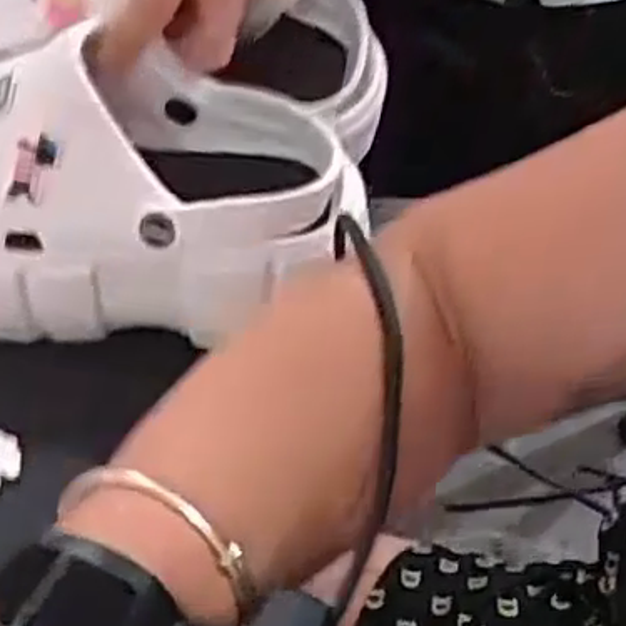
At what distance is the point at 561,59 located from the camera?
1048 mm

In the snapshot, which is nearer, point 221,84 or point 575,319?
point 575,319

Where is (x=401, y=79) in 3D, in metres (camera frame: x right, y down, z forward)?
(0.083, -0.217, 1.018)

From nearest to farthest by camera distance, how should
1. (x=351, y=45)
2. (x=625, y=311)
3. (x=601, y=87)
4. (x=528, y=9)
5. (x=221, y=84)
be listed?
(x=625, y=311), (x=221, y=84), (x=351, y=45), (x=528, y=9), (x=601, y=87)

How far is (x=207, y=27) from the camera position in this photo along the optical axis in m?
0.501

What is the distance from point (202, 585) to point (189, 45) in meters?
0.291

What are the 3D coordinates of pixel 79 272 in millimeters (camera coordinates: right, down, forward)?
(-103, -17, 469)

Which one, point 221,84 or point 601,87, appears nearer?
point 221,84

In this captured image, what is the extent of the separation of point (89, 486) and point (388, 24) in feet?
2.462

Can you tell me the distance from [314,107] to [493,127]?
62.9 cm

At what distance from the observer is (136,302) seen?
482 mm

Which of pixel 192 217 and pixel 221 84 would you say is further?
pixel 221 84

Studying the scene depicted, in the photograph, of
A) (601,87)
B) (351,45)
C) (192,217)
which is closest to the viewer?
(192,217)

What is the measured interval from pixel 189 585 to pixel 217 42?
30.3 centimetres

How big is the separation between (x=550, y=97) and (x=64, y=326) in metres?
0.724

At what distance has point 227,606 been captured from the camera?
27.9 cm

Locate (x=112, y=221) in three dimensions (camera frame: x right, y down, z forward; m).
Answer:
(-0.085, -0.038, 0.456)

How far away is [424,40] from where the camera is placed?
98.9 cm

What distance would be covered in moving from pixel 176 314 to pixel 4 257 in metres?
0.079

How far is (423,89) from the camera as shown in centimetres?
103.7

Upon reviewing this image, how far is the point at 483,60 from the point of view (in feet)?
3.360

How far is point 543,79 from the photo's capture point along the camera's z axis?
1.063 m

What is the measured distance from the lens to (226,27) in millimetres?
507
